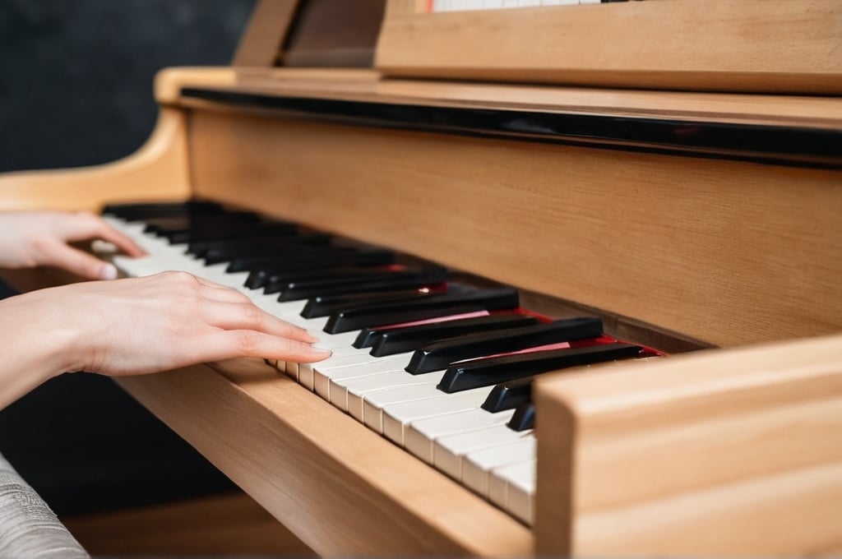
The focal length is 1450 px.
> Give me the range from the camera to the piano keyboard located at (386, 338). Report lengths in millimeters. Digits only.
969
